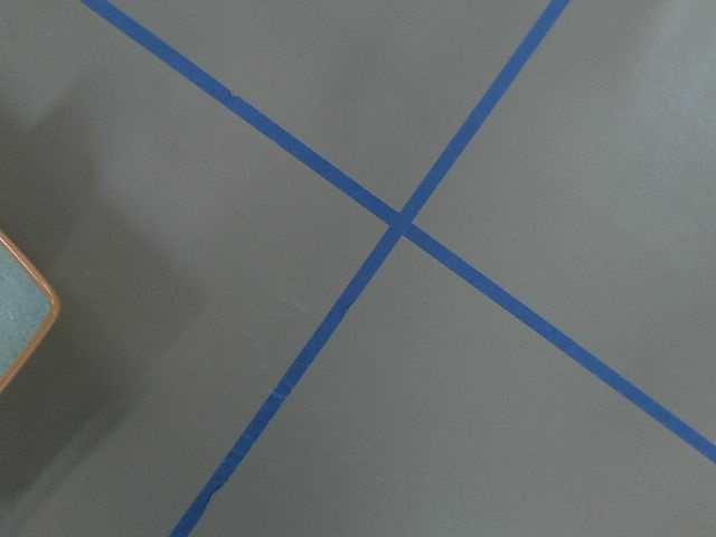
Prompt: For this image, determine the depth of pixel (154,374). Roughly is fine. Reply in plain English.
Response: It's about 33 cm away.

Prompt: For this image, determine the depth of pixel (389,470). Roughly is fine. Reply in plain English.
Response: It's about 35 cm away.

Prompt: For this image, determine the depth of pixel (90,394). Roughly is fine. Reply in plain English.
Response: It's about 33 cm away.

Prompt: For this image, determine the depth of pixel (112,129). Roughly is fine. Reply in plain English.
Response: It's about 32 cm away.

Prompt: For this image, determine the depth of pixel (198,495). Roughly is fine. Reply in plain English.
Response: It's about 34 cm away.

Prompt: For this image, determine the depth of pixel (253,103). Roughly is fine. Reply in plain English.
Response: It's about 33 cm away.

